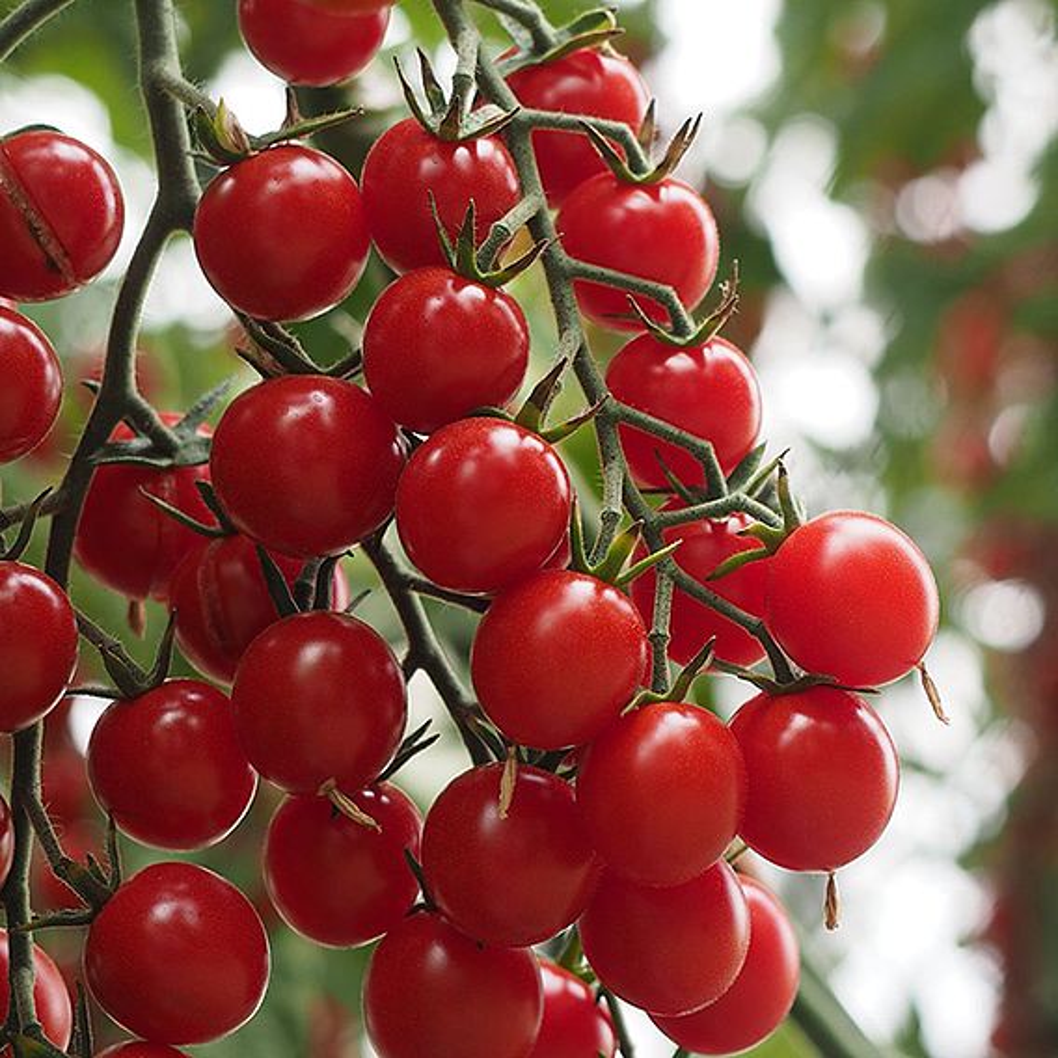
Which one is farther, camera-wise: the spot at column 589, row 90 or the spot at column 800, row 574? -> The spot at column 589, row 90 lies farther out.
Would the ripe tomato at column 306, row 464 be more than 800 millimetres from the camera in this shot? -> No
What's the camera depth reading for the spot at column 487, row 811? -> Looks like 395 millimetres.
